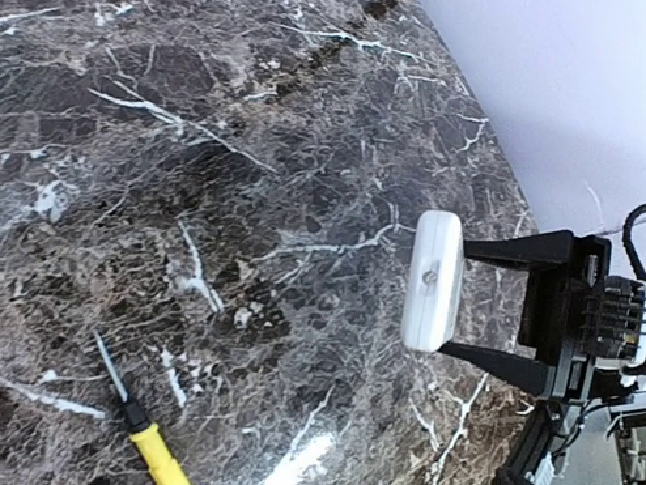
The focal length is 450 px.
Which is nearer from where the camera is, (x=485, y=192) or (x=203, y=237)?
(x=203, y=237)

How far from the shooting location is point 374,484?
1.149ft

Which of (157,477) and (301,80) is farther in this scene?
(301,80)

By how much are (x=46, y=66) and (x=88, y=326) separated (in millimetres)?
195

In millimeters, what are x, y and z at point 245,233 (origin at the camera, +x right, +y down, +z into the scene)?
(-60, -7, 344)

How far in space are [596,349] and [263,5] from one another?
1.486 ft

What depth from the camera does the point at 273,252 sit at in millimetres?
357

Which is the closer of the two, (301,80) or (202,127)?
(202,127)

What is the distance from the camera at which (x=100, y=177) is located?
27.9 cm

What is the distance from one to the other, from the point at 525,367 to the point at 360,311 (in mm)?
189

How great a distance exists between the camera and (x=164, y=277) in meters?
0.29

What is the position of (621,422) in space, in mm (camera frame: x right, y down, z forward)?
(662, 381, 779)

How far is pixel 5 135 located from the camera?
0.791 feet

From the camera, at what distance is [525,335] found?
27.5cm

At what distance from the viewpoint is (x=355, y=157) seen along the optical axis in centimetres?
45.9

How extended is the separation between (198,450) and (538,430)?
513 millimetres

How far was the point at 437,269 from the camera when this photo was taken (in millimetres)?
160

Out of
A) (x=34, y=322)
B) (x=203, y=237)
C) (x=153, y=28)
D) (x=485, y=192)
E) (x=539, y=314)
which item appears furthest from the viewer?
(x=485, y=192)

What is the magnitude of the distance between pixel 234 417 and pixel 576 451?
2.149 feet

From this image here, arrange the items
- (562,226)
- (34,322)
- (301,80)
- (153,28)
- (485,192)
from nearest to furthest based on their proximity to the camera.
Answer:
(34,322)
(153,28)
(301,80)
(485,192)
(562,226)

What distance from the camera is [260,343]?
324 millimetres

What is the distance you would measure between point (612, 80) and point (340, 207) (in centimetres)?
57.3

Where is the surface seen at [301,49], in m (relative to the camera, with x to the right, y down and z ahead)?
(-0.021, -0.212, 0.460)
